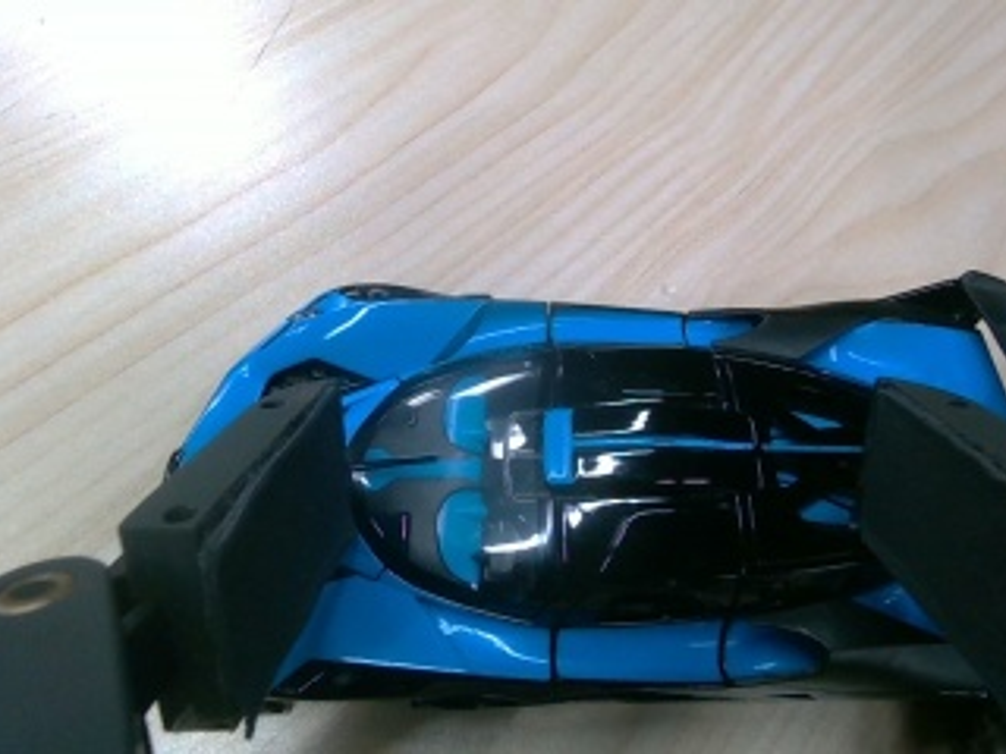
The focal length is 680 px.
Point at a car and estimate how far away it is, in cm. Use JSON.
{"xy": [608, 551], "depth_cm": 9.4}
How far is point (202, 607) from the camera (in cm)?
6.0
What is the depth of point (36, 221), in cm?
14.9
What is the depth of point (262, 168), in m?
0.162
